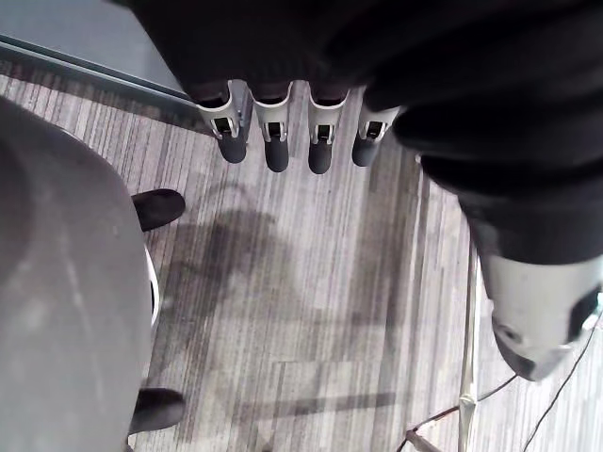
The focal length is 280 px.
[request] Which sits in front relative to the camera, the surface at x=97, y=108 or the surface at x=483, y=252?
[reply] surface at x=483, y=252
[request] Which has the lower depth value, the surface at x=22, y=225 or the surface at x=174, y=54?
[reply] surface at x=174, y=54
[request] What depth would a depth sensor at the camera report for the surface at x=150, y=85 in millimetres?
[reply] 411
